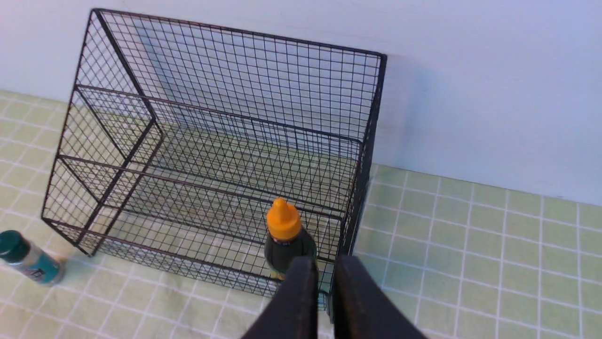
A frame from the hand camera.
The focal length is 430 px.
When pixel <505, 105> and pixel <121, 132> are compared by distance to the camera, the closer is pixel <505, 105>.
In this image, the depth of pixel <154, 236> is roughly 59.8 cm.
The distance between the camera and pixel <521, 234> comes out to 60.8 cm.
The picture puts pixel <340, 168> at a depth of 63.9 cm.
Pixel <5, 129> sits 71.3 cm from the camera.
The depth at pixel <303, 290> is 9.4 cm.
